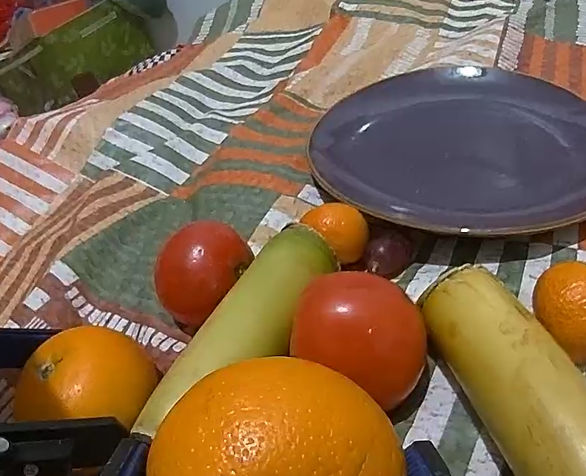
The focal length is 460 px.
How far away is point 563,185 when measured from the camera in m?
0.209

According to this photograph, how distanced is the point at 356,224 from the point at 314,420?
0.123m

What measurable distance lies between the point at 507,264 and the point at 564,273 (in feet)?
0.145

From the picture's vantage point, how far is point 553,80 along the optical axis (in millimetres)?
325

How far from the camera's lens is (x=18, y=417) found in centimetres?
14.3

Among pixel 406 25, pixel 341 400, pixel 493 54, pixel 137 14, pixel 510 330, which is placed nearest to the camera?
pixel 341 400

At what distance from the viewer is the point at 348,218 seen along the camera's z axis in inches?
8.12

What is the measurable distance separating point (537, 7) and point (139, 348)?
1.652 ft

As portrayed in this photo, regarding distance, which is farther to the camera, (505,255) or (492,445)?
(505,255)

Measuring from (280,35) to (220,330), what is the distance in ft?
1.435

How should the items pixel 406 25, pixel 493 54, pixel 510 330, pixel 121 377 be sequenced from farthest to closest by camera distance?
pixel 406 25, pixel 493 54, pixel 121 377, pixel 510 330

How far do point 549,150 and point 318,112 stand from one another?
0.168 meters

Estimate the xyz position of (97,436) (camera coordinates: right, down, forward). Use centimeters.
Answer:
(-6.4, 6.2, 12.8)

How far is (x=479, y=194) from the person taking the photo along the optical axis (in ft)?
0.735

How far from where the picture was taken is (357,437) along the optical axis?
0.095 m

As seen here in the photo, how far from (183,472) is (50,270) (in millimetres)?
193

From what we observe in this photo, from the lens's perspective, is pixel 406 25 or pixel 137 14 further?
pixel 137 14

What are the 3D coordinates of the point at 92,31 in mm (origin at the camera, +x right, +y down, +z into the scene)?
(-651, -738, 1341)

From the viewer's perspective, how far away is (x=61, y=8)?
1243mm

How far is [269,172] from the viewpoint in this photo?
0.908ft

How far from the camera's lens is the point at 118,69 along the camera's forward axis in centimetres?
145.6

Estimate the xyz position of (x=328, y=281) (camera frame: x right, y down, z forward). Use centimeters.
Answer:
(1.2, 1.4, 15.1)

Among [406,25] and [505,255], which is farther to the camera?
[406,25]
